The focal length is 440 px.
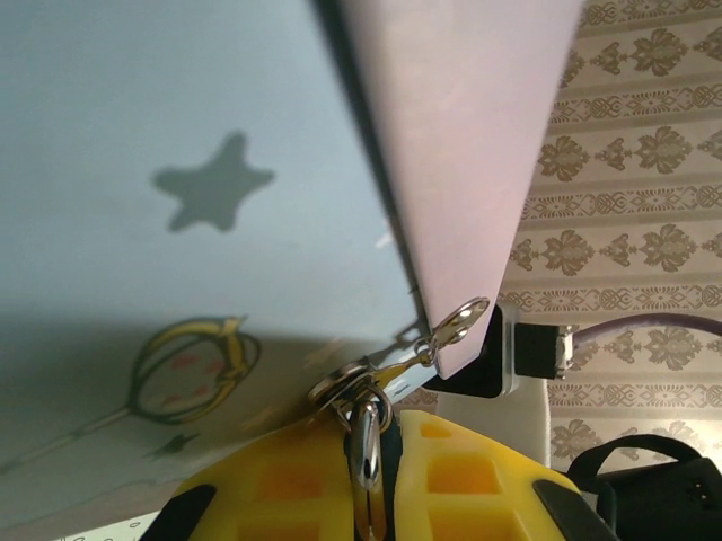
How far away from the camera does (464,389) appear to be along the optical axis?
0.625 ft

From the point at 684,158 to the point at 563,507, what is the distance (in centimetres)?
73.4

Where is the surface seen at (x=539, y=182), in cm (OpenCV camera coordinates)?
(26.3, -13.4, 65.9)

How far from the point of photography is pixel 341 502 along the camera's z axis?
0.196 ft

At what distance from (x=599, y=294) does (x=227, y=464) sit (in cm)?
68.0

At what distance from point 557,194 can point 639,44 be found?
243mm

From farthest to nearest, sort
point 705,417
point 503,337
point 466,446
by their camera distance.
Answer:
point 705,417, point 503,337, point 466,446

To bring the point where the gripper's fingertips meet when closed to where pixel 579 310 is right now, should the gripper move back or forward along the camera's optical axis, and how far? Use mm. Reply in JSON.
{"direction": "forward", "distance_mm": 553}

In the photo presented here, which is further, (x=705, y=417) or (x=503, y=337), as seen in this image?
(x=705, y=417)

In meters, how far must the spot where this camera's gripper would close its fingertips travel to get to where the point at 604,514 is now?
0.116

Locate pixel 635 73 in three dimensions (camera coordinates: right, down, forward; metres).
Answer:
(0.394, -0.288, 0.633)

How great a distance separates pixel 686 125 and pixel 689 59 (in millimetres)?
94

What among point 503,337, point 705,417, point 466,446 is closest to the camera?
point 466,446

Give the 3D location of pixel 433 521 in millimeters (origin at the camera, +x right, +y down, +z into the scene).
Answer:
(9, 32, 57)

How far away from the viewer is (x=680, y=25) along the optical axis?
2.040 ft

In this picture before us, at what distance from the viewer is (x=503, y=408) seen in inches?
7.58

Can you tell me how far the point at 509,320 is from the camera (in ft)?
0.613

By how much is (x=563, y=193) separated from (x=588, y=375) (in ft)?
0.896

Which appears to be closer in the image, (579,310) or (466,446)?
(466,446)

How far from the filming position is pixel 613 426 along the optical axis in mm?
637

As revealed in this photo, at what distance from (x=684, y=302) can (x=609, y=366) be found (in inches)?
5.39

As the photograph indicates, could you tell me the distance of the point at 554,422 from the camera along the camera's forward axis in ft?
2.143

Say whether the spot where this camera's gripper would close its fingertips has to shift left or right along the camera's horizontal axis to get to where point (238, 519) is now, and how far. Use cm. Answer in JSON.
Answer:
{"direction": "left", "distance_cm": 1.9}

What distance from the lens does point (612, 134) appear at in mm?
639

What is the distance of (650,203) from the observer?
62.9 cm

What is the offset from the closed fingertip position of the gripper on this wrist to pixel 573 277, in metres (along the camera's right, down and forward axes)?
(0.308, -0.025, 0.555)
